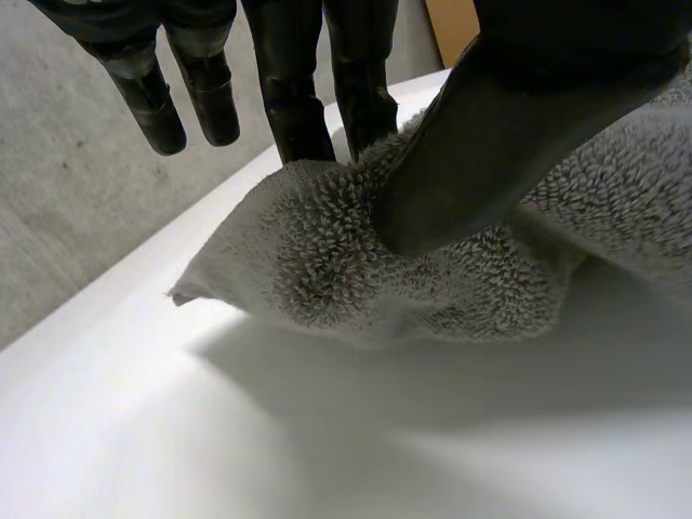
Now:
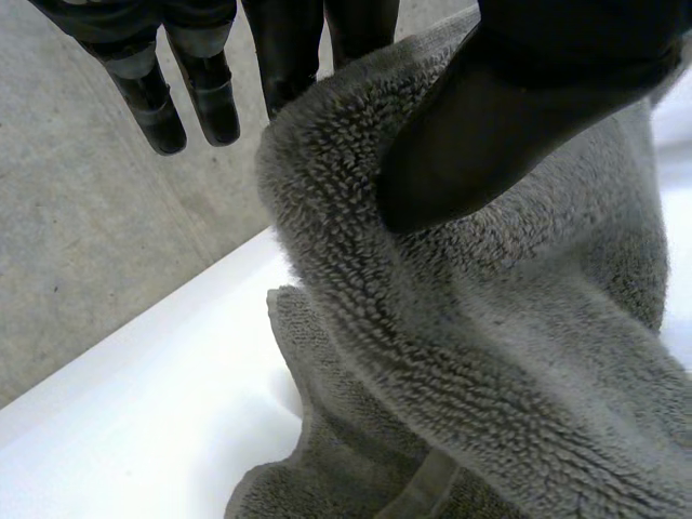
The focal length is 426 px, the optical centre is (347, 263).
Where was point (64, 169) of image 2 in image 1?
out of view
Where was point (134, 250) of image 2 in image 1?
out of view
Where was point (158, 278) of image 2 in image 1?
[2, 318]
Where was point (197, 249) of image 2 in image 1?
[54, 276]
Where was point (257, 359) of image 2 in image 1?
[126, 414]
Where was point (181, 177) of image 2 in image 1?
[20, 191]
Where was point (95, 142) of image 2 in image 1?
out of view
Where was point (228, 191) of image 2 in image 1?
[89, 203]
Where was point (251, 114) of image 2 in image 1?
[109, 109]
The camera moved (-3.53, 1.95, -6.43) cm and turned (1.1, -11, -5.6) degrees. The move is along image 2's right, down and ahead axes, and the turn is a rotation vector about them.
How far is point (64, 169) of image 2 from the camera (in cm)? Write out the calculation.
In image 1: out of view, so can't triangulate
Depth ≈ 59.9 cm
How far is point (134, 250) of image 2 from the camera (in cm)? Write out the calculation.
In image 1: out of view, so can't triangulate
Depth ≈ 66.5 cm
